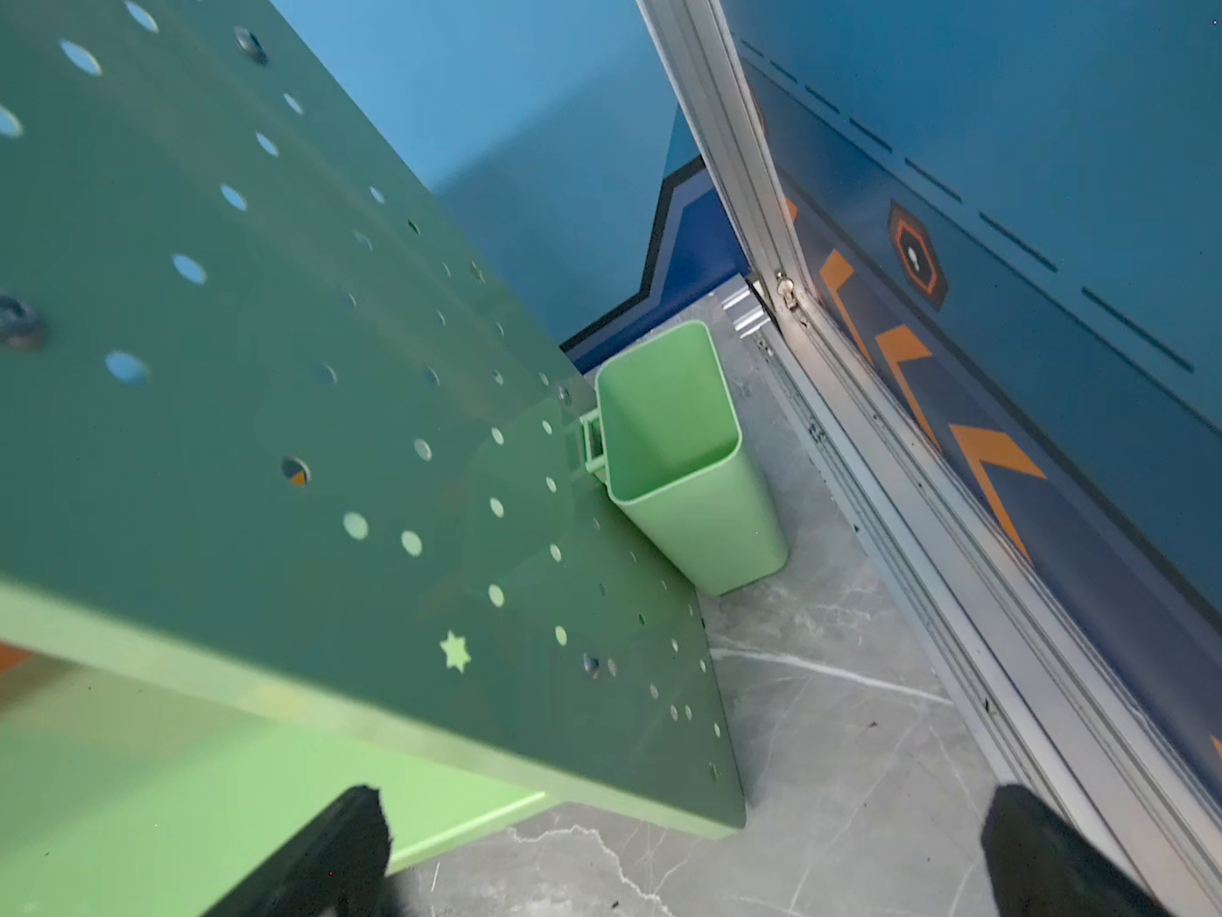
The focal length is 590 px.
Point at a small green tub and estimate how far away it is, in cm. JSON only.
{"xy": [716, 485], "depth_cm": 24.7}
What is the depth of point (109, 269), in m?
0.098
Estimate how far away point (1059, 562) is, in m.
0.267
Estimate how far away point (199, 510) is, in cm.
9.2
